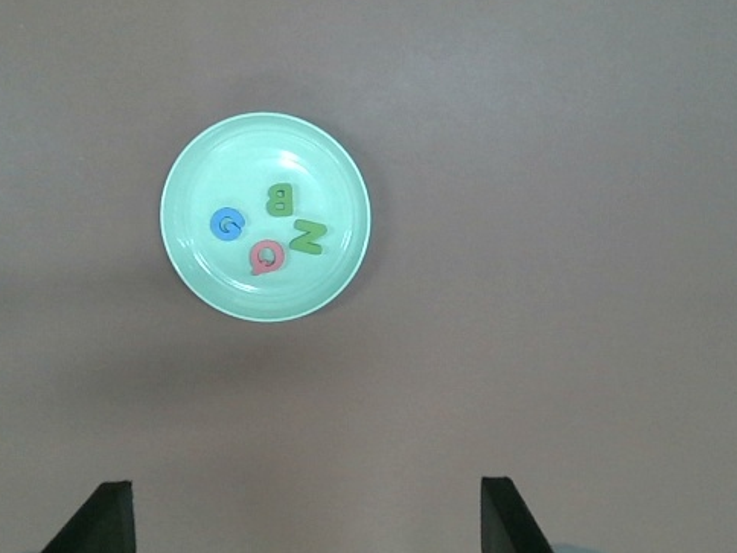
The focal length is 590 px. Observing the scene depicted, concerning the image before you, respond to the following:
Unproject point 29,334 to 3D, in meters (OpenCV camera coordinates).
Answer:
(-0.348, 0.059, 0.588)

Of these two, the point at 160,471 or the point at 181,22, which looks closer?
the point at 181,22

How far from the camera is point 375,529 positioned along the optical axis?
2.126 feet

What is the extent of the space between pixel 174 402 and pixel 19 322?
0.177 metres

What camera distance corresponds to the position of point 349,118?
0.565 meters

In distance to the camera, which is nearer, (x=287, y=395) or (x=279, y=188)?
(x=279, y=188)

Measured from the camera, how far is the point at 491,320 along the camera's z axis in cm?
61.0

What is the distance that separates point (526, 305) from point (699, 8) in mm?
324

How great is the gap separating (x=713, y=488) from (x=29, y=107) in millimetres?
814

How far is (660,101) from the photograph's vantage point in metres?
0.576

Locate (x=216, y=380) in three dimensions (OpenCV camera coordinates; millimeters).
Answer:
(-158, 108, 607)

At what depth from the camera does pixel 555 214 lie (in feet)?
1.943

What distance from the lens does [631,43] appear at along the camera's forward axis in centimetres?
56.5

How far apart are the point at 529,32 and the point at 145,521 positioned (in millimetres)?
640

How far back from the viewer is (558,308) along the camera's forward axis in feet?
2.004

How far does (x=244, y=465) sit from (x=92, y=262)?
0.866 ft

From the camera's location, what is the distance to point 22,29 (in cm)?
53.4

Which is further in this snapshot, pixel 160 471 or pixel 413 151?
pixel 160 471

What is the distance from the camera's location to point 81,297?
58.4 cm

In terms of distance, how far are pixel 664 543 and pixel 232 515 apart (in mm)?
483

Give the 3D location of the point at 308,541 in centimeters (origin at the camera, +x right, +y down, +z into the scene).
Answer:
(-6.7, 29.3, 64.7)
